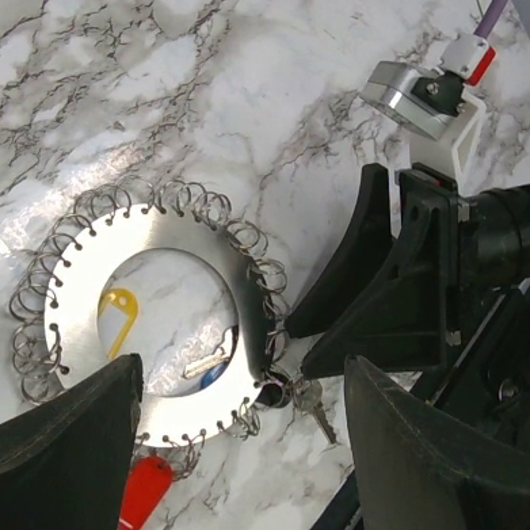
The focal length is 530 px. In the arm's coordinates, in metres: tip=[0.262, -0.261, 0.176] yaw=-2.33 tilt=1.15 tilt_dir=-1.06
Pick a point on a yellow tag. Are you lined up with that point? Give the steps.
Yellow tag: pixel (119, 300)
Going straight down, the gripper lands at: (87, 384)
Offset right in the image ≈ 0.015 m
Offset up in the image ≈ 0.046 m
Image right, in the arm's axes = (cos(yaw), sin(yaw)) = (cos(-2.33), sin(-2.33)) = (-0.688, -0.725)
Image up, in the arm's axes = (-sin(yaw), cos(yaw)) = (0.725, -0.688)
Move = offset right · image right + offset up · image up = 0.015 · (-0.688, -0.725) + 0.046 · (0.725, -0.688) = (0.023, -0.043) m
Goal = tip + move = (0.262, -0.261) + (0.023, -0.043) = (0.285, -0.304) m
Length of the move = √(0.023² + (-0.043)²) = 0.049 m
Lined up (within 0.02 m)? 0.049 ≥ 0.02, so no
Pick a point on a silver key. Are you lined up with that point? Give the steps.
Silver key: pixel (198, 368)
Going straight down, the gripper lands at: (87, 384)
Offset right in the image ≈ 0.065 m
Offset up in the image ≈ 0.010 m
Image right, in the arm's axes = (cos(yaw), sin(yaw)) = (cos(-2.33), sin(-2.33)) = (-0.688, -0.725)
Image up, in the arm's axes = (-sin(yaw), cos(yaw)) = (0.725, -0.688)
Move = offset right · image right + offset up · image up = 0.065 · (-0.688, -0.725) + 0.010 · (0.725, -0.688) = (-0.037, -0.054) m
Goal = tip + move = (0.262, -0.261) + (-0.037, -0.054) = (0.225, -0.315) m
Length of the move = √((-0.037)² + (-0.054)²) = 0.065 m
Lined up (within 0.02 m)? 0.065 ≥ 0.02, so no
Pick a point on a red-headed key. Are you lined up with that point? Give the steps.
Red-headed key: pixel (149, 477)
Going straight down, the gripper lands at: (87, 384)
Offset right in the image ≈ 0.033 m
Offset up in the image ≈ -0.049 m
Image right, in the arm's axes = (cos(yaw), sin(yaw)) = (cos(-2.33), sin(-2.33)) = (-0.688, -0.725)
Image up, in the arm's axes = (-sin(yaw), cos(yaw)) = (0.725, -0.688)
Move = offset right · image right + offset up · image up = 0.033 · (-0.688, -0.725) + (-0.049) · (0.725, -0.688) = (-0.058, 0.010) m
Goal = tip + move = (0.262, -0.261) + (-0.058, 0.010) = (0.204, -0.251) m
Length of the move = √((-0.058)² + 0.010²) = 0.059 m
Lined up (within 0.02 m)? 0.059 ≥ 0.02, so no
